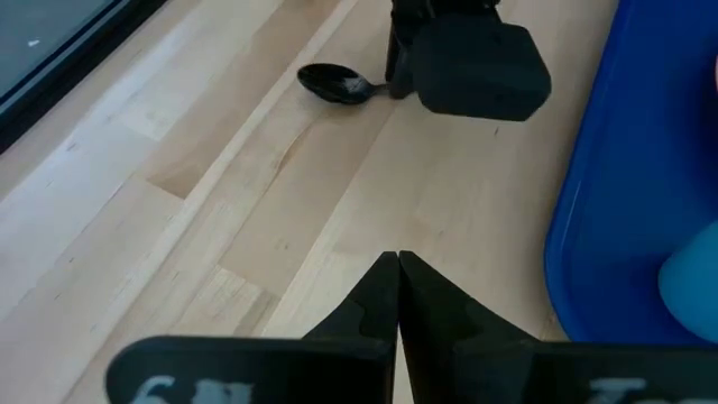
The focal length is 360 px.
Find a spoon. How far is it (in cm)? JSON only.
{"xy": [340, 85], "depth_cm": 26.4}
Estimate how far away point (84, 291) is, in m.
0.212
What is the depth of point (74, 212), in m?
0.234
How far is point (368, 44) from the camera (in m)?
0.300
